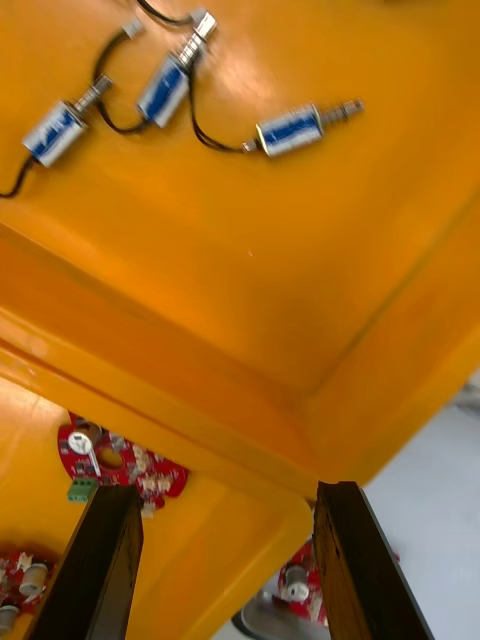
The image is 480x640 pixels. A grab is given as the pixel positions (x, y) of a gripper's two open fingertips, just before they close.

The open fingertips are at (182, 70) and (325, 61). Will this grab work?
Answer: No

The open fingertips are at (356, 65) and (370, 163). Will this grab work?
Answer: No

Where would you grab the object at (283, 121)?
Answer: [[275, 95], [297, 169]]

